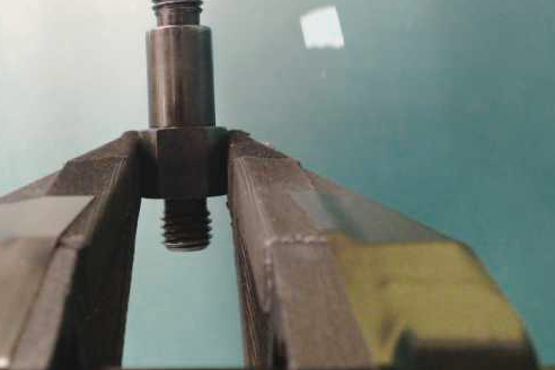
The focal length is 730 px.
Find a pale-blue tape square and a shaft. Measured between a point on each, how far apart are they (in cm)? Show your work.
Pale-blue tape square: at (322, 26), depth ~ 22.8 cm
Shaft: at (181, 94), depth ~ 15.6 cm
Difference across the image ~ 4.9 cm
Depth difference = 22.8 - 15.6 = 7.2 cm
Distance = sqrt(difference across the image**2 + depth difference**2) = sqrt(4.9**2 + 7.2**2) = 8.7 cm
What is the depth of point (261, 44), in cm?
23.1
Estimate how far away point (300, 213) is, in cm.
9.4
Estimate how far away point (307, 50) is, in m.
0.226
